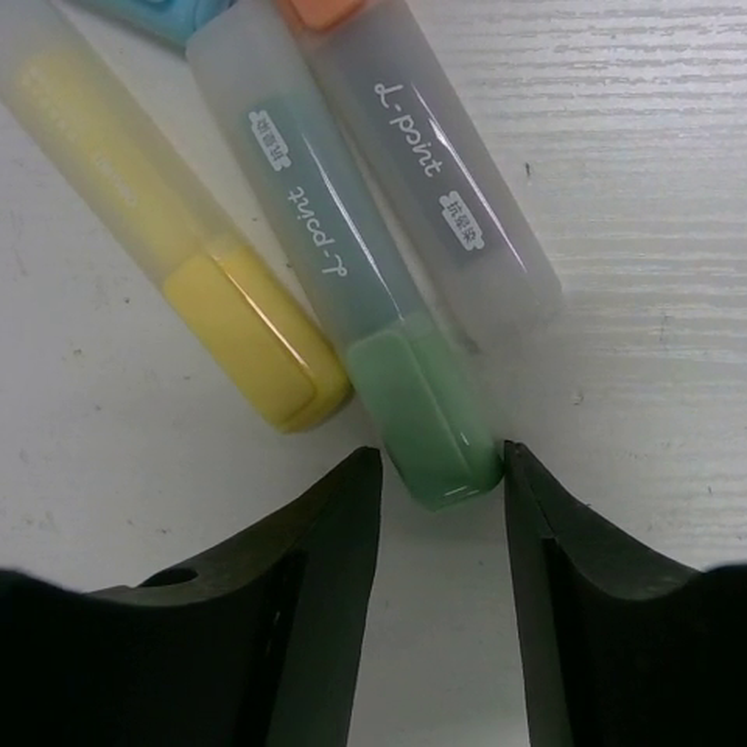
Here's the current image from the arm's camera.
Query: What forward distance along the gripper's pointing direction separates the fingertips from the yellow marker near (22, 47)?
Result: about 6.7 cm
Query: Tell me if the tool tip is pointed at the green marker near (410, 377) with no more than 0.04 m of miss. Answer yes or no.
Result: yes
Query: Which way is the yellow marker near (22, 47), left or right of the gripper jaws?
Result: left
